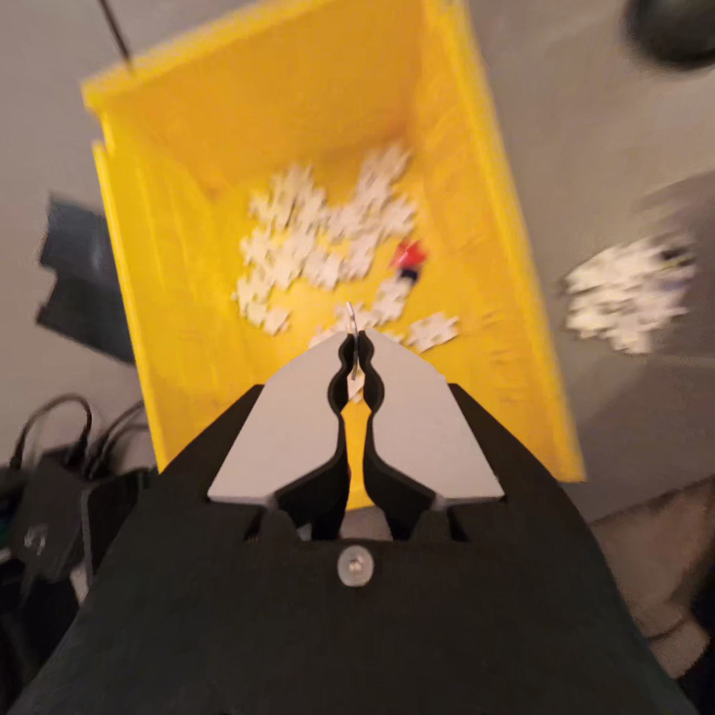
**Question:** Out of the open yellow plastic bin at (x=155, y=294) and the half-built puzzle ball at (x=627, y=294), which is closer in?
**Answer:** open yellow plastic bin

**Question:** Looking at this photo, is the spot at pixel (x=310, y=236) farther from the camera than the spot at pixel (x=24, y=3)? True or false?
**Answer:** false

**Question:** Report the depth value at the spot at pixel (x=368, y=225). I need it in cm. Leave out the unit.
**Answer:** 25.6

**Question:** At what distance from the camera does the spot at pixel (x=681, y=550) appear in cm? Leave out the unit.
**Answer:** 24.1

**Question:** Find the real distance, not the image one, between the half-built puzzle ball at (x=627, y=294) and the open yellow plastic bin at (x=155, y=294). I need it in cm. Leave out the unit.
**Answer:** 34.0

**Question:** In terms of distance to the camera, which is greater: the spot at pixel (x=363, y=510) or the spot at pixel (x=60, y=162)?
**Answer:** spot at pixel (x=60, y=162)

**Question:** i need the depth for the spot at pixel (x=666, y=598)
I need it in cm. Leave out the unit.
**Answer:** 24.4

